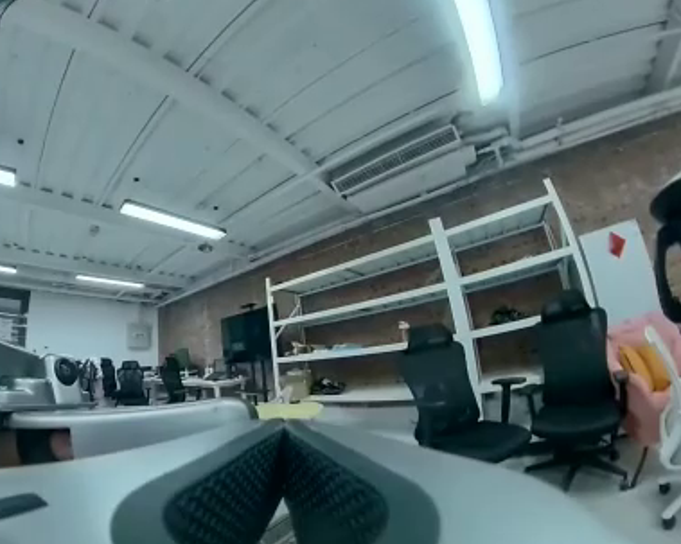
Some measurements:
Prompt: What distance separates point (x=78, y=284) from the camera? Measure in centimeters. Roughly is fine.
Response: Approx. 321 cm

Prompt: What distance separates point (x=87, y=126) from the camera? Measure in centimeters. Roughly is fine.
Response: Approx. 124 cm

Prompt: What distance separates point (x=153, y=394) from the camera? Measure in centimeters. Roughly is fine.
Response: Approx. 362 cm

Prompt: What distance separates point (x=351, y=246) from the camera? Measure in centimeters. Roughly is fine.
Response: Approx. 301 cm

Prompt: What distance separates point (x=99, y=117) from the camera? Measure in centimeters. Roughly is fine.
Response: Approx. 124 cm

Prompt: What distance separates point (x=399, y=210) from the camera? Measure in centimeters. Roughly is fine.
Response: Approx. 280 cm

